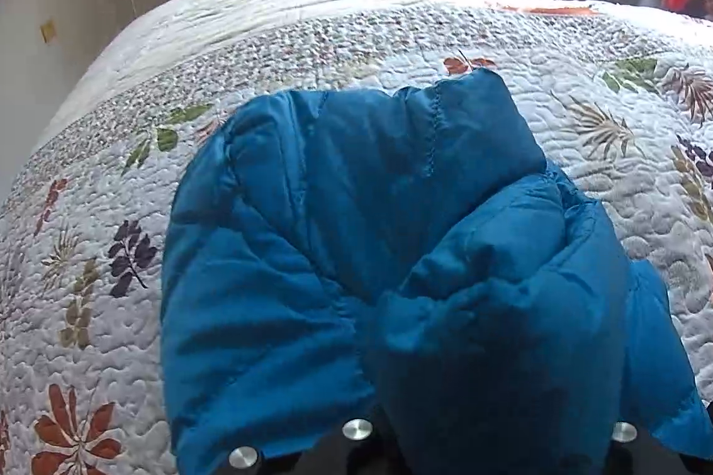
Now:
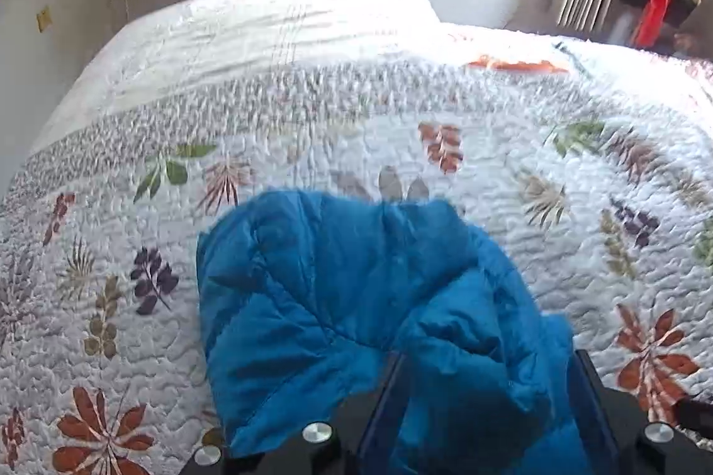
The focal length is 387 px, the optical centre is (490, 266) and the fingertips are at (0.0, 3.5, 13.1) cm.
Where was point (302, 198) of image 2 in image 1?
[295, 97]
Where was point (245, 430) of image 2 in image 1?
[195, 432]
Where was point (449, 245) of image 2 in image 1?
[499, 137]
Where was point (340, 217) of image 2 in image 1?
[345, 113]
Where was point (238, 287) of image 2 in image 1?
[202, 222]
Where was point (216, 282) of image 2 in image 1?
[178, 223]
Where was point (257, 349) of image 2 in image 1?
[215, 307]
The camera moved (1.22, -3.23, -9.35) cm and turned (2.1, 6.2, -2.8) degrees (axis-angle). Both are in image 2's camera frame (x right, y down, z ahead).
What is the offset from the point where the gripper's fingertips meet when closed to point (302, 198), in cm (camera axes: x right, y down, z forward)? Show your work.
Match in image 1: (295, 97)
Lens distortion: too large to triangulate
Depth by eye ≈ 25.0 cm
Right of the camera ≈ -13.4 cm
Down from the camera ≈ -4.9 cm
Offset = (right, down, depth) − fingertips = (-13.4, -4.9, 25.0) − (0.0, 3.5, 13.1) = (-13.4, -8.4, 11.9) cm
If I closed now, would that point be between the fingertips? no
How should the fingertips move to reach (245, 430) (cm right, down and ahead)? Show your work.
Match in image 1: (195, 432)
Lens distortion: too large to triangulate
Depth by eye ≈ 18.0 cm
Right of the camera ≈ -14.5 cm
Down from the camera ≈ 9.7 cm
Offset = (right, down, depth) − fingertips = (-14.5, 9.7, 18.0) − (0.0, 3.5, 13.1) = (-14.5, 6.2, 4.9) cm
If I closed now, would that point be between the fingertips? no
